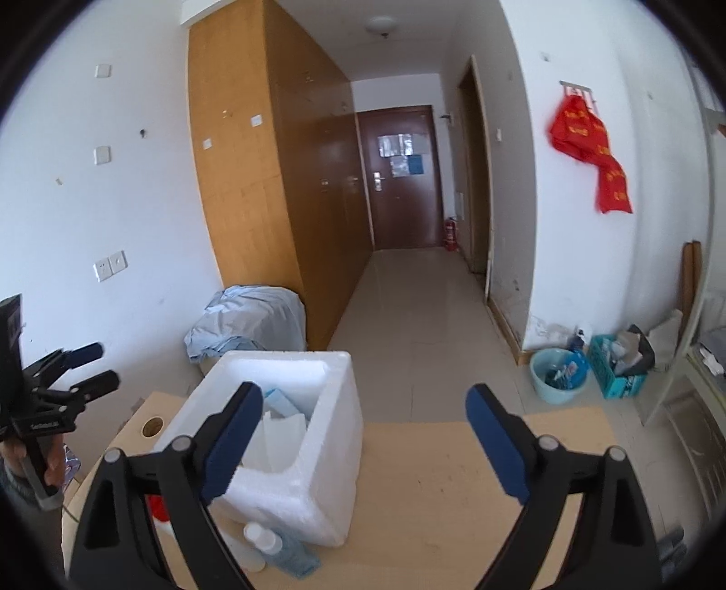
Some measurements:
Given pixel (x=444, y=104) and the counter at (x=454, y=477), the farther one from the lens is pixel (x=444, y=104).
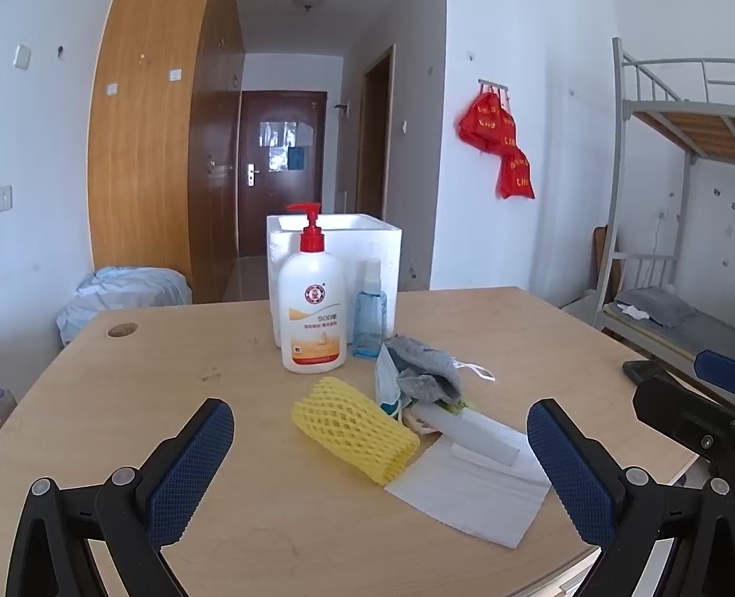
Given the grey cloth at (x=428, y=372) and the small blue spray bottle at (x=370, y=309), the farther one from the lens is the small blue spray bottle.
